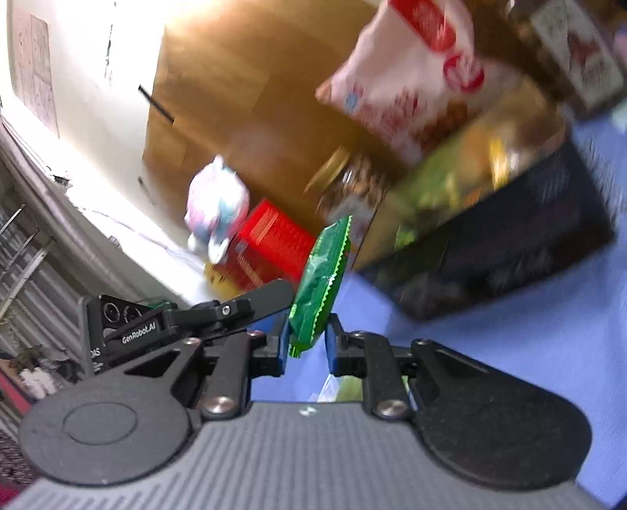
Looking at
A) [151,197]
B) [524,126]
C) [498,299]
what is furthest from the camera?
[151,197]

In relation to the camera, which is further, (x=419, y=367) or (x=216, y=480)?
(x=419, y=367)

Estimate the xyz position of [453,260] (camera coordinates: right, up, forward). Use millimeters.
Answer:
(102, -7, 184)

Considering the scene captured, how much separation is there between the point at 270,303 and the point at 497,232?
0.472 ft

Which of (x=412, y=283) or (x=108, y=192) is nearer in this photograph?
(x=412, y=283)

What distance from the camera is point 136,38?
1.288 ft

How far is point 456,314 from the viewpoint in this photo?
20.6cm

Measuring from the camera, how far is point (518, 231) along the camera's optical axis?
0.462 feet

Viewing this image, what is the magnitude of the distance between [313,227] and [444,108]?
388 millimetres

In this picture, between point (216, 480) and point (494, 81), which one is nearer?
point (216, 480)

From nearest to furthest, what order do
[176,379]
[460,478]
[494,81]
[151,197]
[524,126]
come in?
[460,478], [176,379], [524,126], [494,81], [151,197]

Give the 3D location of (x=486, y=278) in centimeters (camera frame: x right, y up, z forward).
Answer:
(12.8, -2.0, 17.8)

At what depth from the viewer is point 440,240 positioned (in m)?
0.177

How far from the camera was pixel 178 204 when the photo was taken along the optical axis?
0.741m

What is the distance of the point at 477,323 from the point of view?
7.08 inches

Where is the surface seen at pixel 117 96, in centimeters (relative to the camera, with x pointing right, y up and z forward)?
(-46.8, 37.9, 53.2)

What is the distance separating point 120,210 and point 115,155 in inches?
8.36

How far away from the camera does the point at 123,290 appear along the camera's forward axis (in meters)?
1.072

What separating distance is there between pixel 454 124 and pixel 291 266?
368mm

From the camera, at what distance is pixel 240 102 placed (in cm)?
44.4

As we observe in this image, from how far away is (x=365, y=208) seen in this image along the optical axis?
390mm

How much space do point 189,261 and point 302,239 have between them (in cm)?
53.8
